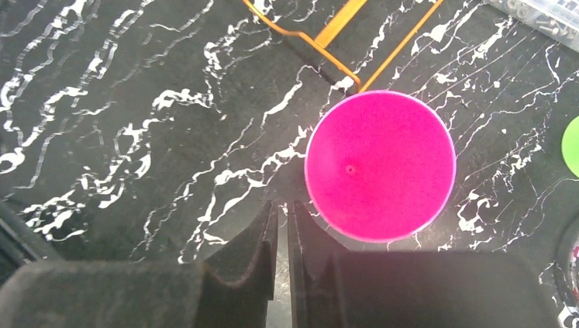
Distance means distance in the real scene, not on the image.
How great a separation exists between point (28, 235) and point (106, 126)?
14.9 centimetres

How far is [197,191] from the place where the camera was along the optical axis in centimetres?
35.7

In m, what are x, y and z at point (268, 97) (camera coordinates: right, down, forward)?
(-0.022, -0.071, 0.357)

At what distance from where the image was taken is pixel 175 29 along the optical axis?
36.5cm

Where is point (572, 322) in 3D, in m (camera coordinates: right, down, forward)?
(0.281, 0.158, 0.333)

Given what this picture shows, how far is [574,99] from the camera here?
1.120 ft

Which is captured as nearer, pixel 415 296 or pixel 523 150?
pixel 415 296

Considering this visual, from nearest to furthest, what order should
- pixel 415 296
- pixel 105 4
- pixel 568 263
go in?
1. pixel 415 296
2. pixel 568 263
3. pixel 105 4

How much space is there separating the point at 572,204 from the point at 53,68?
571 mm

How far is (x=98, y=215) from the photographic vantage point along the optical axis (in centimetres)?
36.2

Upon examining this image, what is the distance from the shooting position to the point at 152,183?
14.19 inches

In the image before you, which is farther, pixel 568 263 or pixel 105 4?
pixel 105 4

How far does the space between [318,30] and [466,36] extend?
155 mm

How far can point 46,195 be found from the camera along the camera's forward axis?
366 millimetres

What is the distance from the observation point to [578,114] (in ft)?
1.118

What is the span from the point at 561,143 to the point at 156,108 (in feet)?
1.391

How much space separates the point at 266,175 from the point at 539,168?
0.280 meters

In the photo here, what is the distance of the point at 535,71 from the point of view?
34.4cm

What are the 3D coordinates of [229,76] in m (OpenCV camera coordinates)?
(-0.064, -0.094, 0.360)

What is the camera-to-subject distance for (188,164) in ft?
1.178

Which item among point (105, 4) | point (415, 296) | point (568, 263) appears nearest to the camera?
point (415, 296)

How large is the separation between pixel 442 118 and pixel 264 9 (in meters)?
0.221
